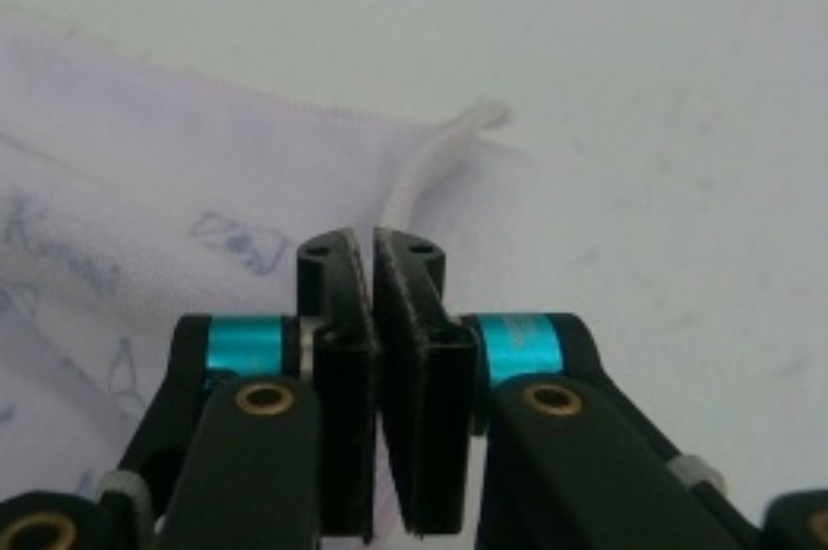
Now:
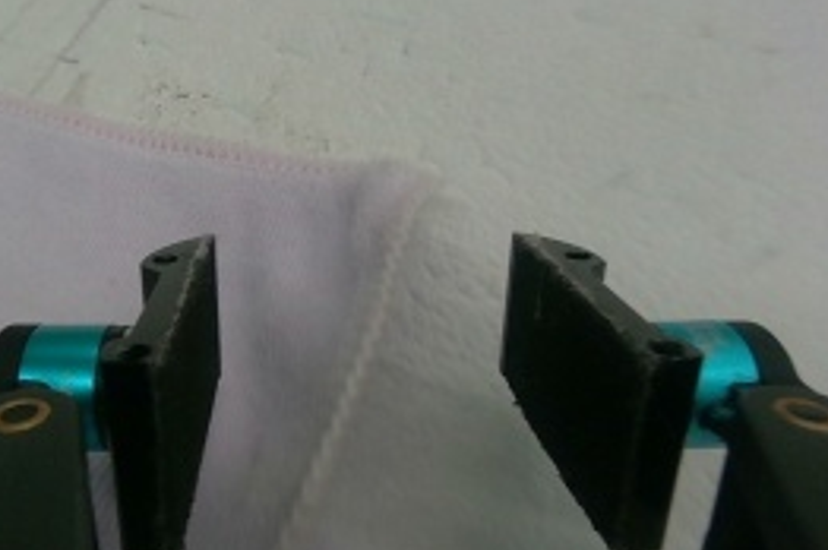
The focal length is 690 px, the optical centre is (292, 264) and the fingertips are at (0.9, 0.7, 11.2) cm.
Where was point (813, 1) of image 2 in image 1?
[743, 156]
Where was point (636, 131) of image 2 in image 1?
[604, 227]
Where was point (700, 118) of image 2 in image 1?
[651, 224]
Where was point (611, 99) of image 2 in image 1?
[589, 204]
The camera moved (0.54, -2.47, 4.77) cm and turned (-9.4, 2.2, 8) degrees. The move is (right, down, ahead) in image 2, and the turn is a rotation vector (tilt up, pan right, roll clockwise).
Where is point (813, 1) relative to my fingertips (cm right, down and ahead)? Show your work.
In image 1: (743, 156)
Lens distortion: small
Corrected for the turn = (743, 156) rotated by (9.4, -2.2, -8) degrees = (699, -22)
Shift in x = 699 - 813 = -114 px
Pixels from centre = 699 - 292 = 407 px
Depth = (focal length * move right - pixels from centre * move ahead) / shift = (690 * 0.54 - 407 * 4.77) / (-114) = (372.6 - 1941.39) / (-114) = -1568.79 / (-114) = 13.8 cm
Right of the camera = (x - centre x) * depth / focal length = (813 - 292) * 13.8 / 690 = 10.4 cm
Down from the camera = (y - centre y) * depth / focal length = (1 - 264) * 13.8 / 690 = -5.3 cm
From the fingertips = (right, down, depth) - fingertips = (10.4, -5.3, 13.8) - (0.9, 0.7, 11.2) = (9.5, -6.0, 2.6) cm
Is that point where the fingertips would close? no
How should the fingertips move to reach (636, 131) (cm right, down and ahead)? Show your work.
In image 1: (604, 227)
Lens distortion: small
Corrected for the turn = (604, 227) rotated by (9.4, -2.2, -8) degrees = (565, 71)
Shift in x = 565 - 636 = -71 px
Pixels from centre = 565 - 292 = 273 px
Depth = (focal length * move right - pixels from centre * move ahead) / shift = (690 * 0.54 - 273 * 4.77) / (-71) = (372.6 - 1302.21) / (-71) = -929.61 / (-71) = 13.1 cm
Right of the camera = (x - centre x) * depth / focal length = (636 - 292) * 13.1 / 690 = 6.5 cm
Down from the camera = (y - centre y) * depth / focal length = (131 - 264) * 13.1 / 690 = -2.5 cm
From the fingertips = (right, down, depth) - fingertips = (6.5, -2.5, 13.1) - (0.9, 0.7, 11.2) = (5.6, -3.2, 1.9) cm
Is that point where the fingertips would close? no
